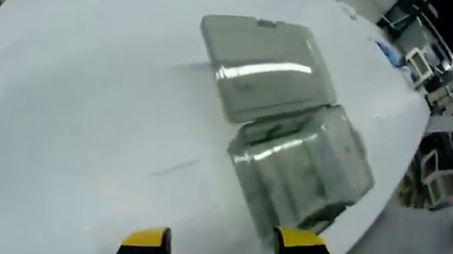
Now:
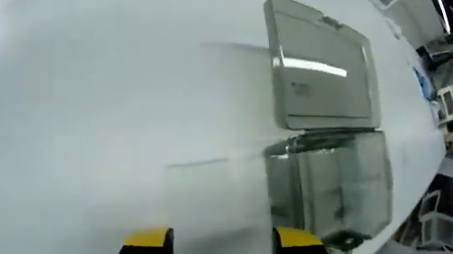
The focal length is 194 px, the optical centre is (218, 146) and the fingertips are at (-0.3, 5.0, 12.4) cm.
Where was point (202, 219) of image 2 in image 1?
[189, 216]
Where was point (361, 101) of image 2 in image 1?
[310, 85]
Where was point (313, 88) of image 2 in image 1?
[259, 86]
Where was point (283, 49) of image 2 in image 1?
[223, 62]
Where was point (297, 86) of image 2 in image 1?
[244, 87]
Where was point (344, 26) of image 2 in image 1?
[279, 24]
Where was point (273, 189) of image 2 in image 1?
[244, 177]
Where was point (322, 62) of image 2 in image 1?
[266, 62]
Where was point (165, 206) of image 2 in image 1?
[156, 212]
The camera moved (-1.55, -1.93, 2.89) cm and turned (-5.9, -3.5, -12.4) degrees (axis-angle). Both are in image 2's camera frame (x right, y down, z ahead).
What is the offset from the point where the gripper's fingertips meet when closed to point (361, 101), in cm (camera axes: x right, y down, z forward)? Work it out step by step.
Match in image 1: (310, 85)
Lens distortion: too large to triangulate
Estimated depth ≈ 16.8 cm
Right of the camera ≈ 15.8 cm
Down from the camera ≈ -5.0 cm
Offset = (right, down, depth) - fingertips = (15.8, -5.0, 16.8) - (-0.3, 5.0, 12.4) = (16.1, -10.0, 4.4) cm
Would closing now pinch that exact spot? no
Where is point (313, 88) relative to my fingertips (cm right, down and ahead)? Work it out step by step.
Match in image 1: (259, 86)
Lens distortion: too large to triangulate
Estimated depth ≈ 14.8 cm
Right of the camera ≈ 8.1 cm
Down from the camera ≈ -5.1 cm
Offset = (right, down, depth) - fingertips = (8.1, -5.1, 14.8) - (-0.3, 5.0, 12.4) = (8.4, -10.1, 2.4) cm
Would closing now pinch that exact spot? no
